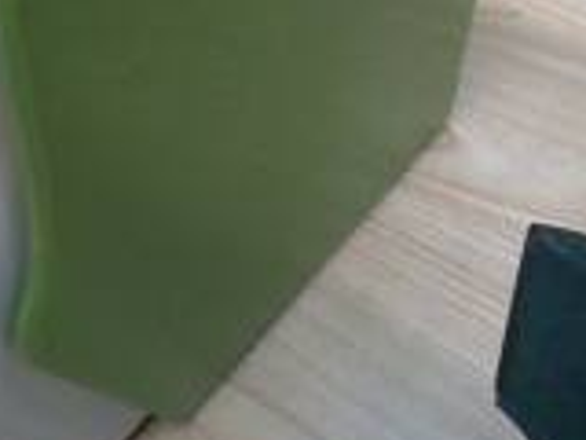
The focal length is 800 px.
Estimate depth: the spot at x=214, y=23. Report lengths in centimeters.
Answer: It's 11.3 cm away.
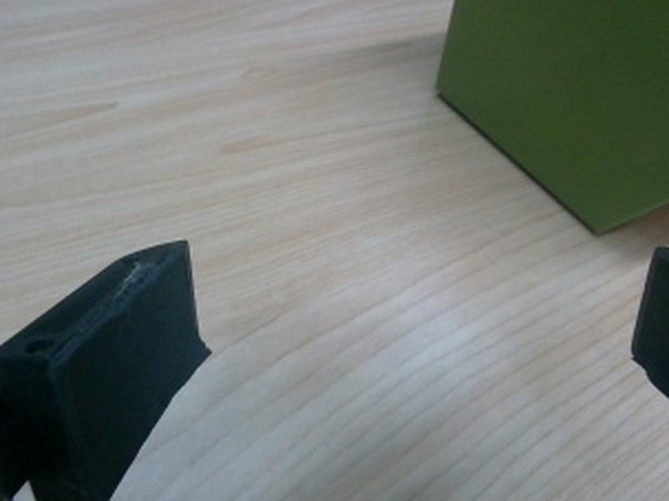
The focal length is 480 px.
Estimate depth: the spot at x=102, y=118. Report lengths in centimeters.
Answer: It's 22.9 cm away.
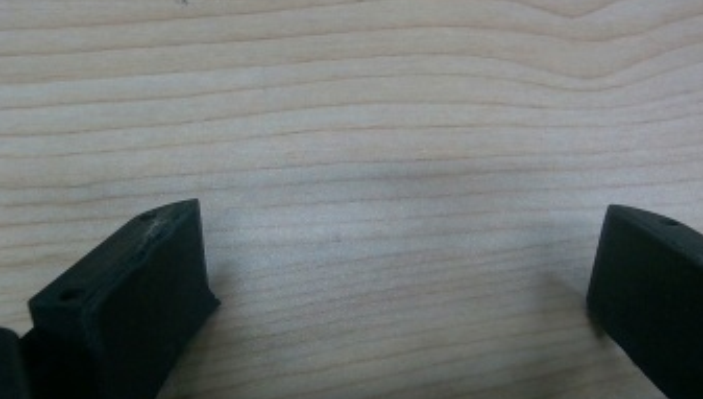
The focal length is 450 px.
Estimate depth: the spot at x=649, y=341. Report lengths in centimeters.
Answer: It's 7.0 cm away.
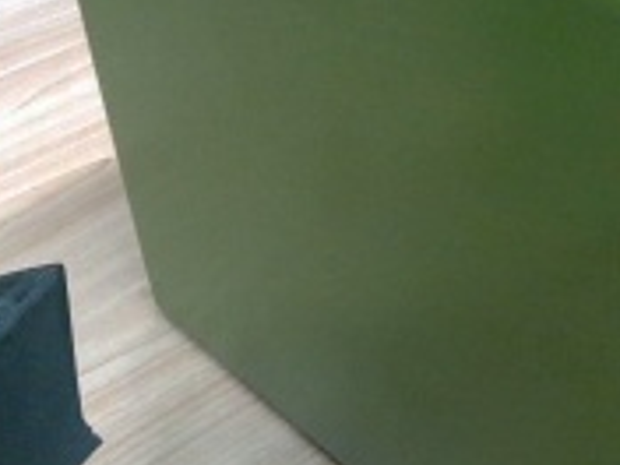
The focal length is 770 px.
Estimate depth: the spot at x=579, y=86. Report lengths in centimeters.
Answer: It's 7.8 cm away.
